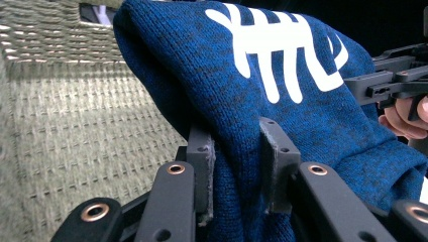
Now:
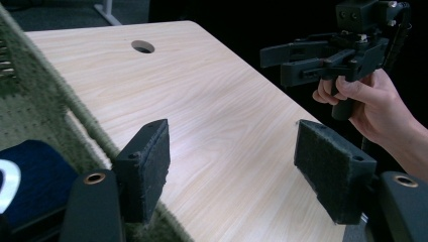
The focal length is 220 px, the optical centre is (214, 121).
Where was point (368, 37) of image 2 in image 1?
out of view
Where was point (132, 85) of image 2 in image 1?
hidden
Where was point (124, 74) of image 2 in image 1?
hidden
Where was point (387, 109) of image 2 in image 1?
out of view
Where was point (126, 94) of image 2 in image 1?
hidden
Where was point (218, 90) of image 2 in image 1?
hidden
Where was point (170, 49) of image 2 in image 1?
hidden
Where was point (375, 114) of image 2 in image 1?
out of view
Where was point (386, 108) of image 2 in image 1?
out of view
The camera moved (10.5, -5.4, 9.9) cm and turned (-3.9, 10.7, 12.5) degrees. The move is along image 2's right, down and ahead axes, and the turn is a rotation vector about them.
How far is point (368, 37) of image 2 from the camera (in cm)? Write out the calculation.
Match in image 1: out of view, so can't triangulate
Depth by eye ≈ 24.3 cm
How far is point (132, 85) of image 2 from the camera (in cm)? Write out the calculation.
Match in image 1: hidden, so can't triangulate
Depth by eye ≈ 38.6 cm
